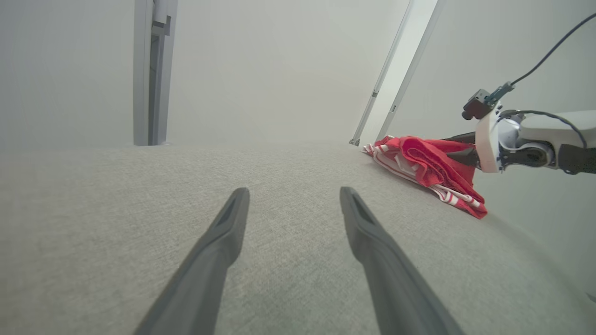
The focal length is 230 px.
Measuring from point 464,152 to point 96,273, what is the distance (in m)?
0.441

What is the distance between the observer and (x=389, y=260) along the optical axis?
0.067m

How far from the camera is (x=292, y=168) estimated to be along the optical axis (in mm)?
303

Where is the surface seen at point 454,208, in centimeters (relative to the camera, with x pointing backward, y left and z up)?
(-35.8, -25.0, -7.5)

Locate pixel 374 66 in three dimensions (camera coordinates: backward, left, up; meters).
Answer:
(-0.943, -0.322, 0.392)

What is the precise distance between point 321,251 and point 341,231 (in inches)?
1.45

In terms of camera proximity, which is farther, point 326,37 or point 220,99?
point 326,37

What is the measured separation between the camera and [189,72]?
0.505m

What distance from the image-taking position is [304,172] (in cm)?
30.1

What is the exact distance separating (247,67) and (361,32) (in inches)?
17.94

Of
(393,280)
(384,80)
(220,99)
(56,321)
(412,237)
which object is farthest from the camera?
(384,80)

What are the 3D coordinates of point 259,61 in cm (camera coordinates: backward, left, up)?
(-60.2, 9.8, 26.2)

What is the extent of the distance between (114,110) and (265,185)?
1.275 ft

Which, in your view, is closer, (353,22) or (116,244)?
(116,244)

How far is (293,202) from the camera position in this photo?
22.3 cm

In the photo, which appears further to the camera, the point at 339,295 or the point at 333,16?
the point at 333,16

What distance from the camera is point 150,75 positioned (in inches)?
17.71

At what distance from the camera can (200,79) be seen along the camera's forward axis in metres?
0.530

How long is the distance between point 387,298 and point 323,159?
31.7 cm

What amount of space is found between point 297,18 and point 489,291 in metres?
0.669

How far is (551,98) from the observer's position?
1.993 feet

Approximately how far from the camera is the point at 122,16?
0.371 m

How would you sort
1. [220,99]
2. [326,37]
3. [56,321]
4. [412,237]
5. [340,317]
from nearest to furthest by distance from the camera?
[56,321], [340,317], [412,237], [220,99], [326,37]
